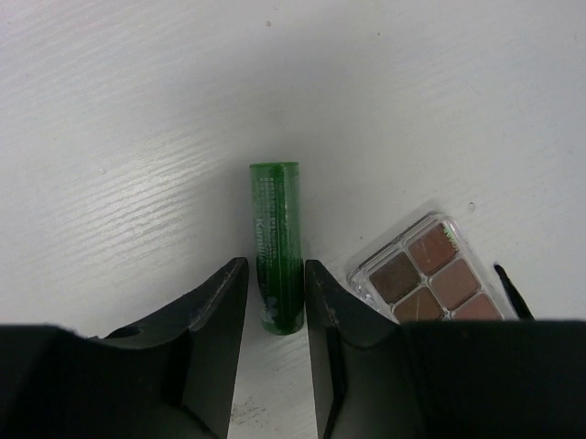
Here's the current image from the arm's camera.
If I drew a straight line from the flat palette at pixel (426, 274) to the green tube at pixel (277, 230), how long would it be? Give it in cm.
Approx. 7.3cm.
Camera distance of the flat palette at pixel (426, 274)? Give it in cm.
Approx. 15.8cm.
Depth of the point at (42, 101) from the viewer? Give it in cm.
Approx. 12.8cm.
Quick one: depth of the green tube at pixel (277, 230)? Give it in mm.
Approx. 131mm.
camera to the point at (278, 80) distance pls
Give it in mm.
Approx. 138mm.
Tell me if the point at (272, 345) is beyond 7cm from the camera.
Yes.
